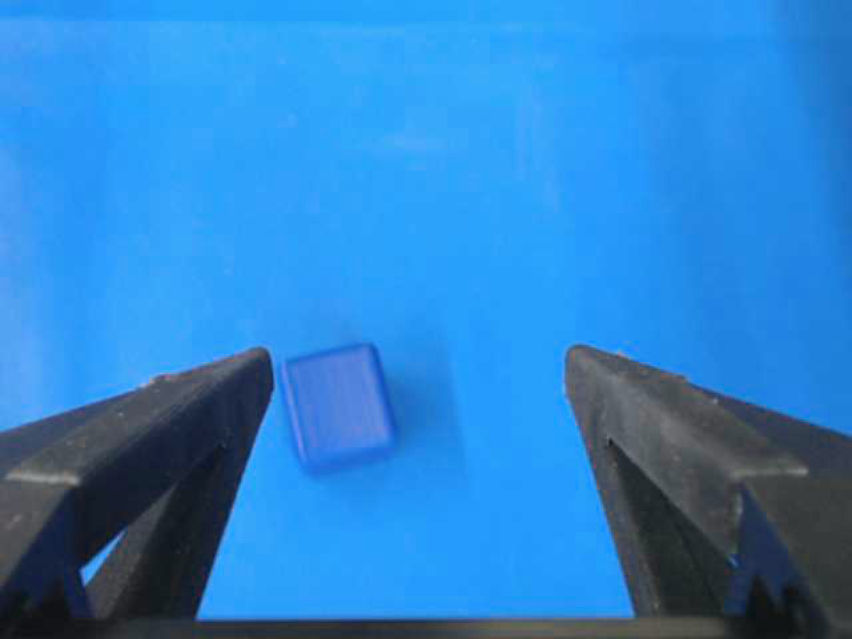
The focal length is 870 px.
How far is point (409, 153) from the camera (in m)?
0.400
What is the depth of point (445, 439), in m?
0.365
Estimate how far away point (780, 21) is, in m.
0.424
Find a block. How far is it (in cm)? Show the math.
Position in the image: (340, 406)
Edges: (326, 351), (351, 467)
Size in pixels = sqrt((351 - 326)^2 + (467 - 351)^2) = 119 px
Real size ≈ 4.6 cm
Depth = focal length * real size / size in pixels = 870 * 4.6 / 119 = 33.6 cm
